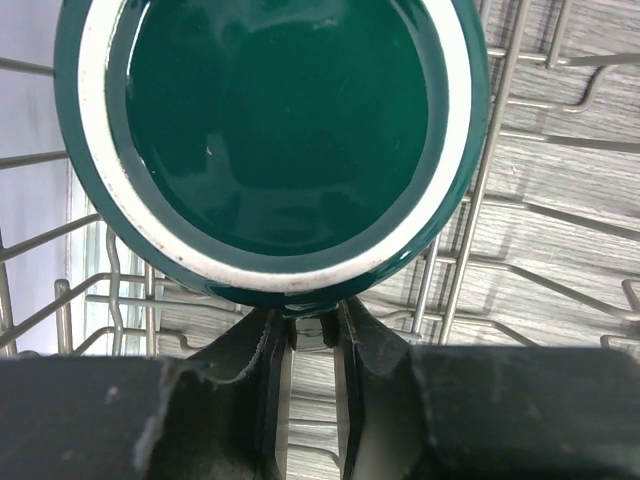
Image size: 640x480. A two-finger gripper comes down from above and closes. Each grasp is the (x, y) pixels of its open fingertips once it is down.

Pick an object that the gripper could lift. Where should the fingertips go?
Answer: [[504, 295], [527, 241]]

